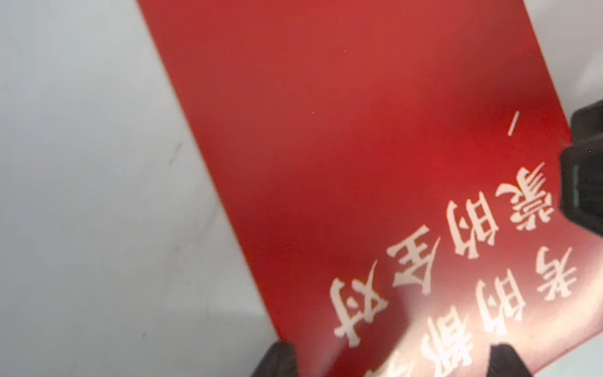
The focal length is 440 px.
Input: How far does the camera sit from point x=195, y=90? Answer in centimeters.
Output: 10.1
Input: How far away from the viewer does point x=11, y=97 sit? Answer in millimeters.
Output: 95
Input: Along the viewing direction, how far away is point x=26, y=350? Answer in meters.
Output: 0.099
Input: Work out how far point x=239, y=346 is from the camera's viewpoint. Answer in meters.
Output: 0.107
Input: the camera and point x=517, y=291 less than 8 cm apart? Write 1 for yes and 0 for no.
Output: 0
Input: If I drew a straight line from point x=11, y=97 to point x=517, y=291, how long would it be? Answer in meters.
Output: 0.126
